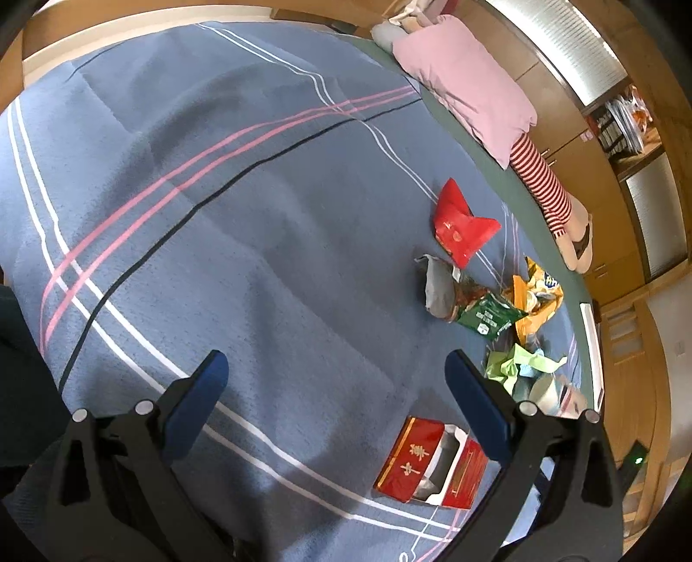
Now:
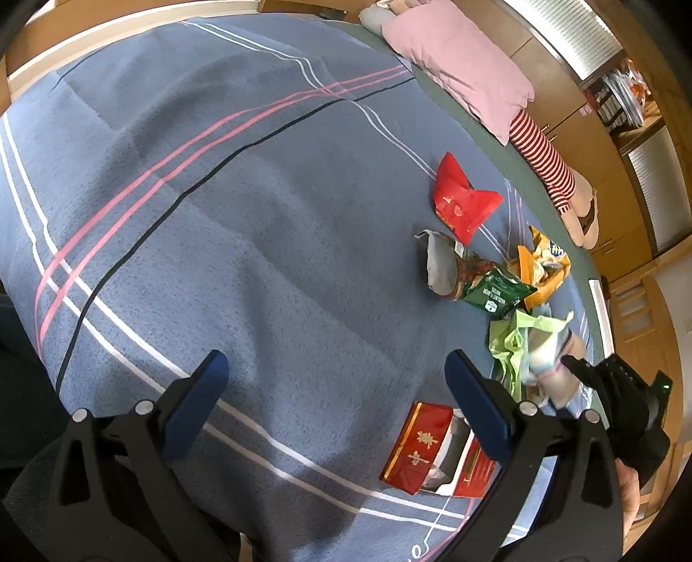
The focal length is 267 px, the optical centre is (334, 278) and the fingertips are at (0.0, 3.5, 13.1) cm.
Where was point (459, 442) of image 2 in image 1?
[448, 456]
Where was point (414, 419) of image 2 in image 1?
[407, 432]
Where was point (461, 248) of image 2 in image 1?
[458, 273]
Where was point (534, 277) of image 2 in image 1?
[527, 306]
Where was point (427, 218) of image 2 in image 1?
[427, 241]
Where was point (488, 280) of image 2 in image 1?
[481, 304]
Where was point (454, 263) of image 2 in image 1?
[451, 288]
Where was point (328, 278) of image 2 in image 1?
[332, 295]
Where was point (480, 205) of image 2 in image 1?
[479, 231]
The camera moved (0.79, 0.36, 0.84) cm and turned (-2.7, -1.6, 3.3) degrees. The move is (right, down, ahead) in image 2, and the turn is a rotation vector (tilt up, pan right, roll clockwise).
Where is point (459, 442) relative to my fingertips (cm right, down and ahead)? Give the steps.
In image 1: (448, 456)
Lens distortion: too large to triangulate
Depth ≈ 12.0 cm
Right of the camera ≈ 7.2 cm
Down from the camera ≈ 9.5 cm
Offset = (right, down, depth) − fingertips = (7.2, 9.5, 12.0) − (0.0, 3.5, 13.1) = (7.2, 6.0, -1.1) cm
Between the fingers? no
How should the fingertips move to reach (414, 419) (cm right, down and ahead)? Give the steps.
In image 1: (407, 432)
Lens distortion: too large to triangulate
Depth ≈ 14.4 cm
Right of the camera ≈ 5.0 cm
Down from the camera ≈ 8.8 cm
Offset = (right, down, depth) − fingertips = (5.0, 8.8, 14.4) − (0.0, 3.5, 13.1) = (5.0, 5.3, 1.3) cm
Between the fingers? no
